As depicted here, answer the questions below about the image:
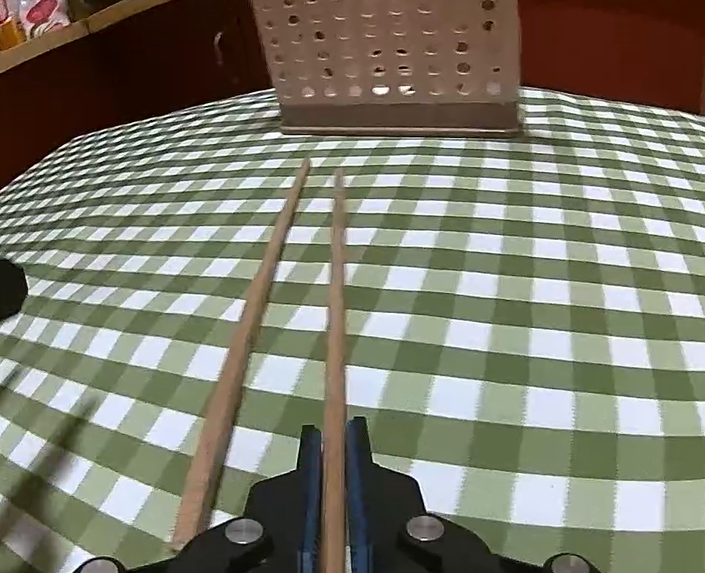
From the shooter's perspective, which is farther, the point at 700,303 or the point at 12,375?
the point at 12,375

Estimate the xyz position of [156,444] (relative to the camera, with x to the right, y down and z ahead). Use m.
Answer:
(-0.064, 0.051, 0.137)

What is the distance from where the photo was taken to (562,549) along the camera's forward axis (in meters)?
0.093

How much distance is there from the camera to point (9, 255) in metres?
0.278

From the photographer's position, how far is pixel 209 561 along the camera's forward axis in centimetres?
6.5

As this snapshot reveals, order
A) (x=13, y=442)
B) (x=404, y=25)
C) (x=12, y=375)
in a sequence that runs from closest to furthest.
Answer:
(x=13, y=442)
(x=12, y=375)
(x=404, y=25)

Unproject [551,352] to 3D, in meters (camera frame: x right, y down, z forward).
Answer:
(0.066, 0.021, 0.144)

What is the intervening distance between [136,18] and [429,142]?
76.1cm

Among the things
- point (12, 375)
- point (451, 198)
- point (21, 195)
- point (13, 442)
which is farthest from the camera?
point (21, 195)

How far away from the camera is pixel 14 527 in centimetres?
11.1

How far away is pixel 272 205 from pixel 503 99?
0.541 feet

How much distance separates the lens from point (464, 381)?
0.139 metres

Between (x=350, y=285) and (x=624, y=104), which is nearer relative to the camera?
(x=350, y=285)

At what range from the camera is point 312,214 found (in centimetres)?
23.8

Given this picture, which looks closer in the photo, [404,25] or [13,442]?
[13,442]

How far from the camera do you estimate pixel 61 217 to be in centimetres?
31.7

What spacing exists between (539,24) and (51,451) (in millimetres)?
692

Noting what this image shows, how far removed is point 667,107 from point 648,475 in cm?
65.3

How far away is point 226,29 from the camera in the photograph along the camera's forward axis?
699 millimetres

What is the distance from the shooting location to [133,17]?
0.726m

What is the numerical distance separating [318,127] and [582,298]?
241 millimetres

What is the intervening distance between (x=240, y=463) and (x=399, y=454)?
1.83 inches

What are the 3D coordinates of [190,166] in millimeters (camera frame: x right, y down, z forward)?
(-122, -93, 334)
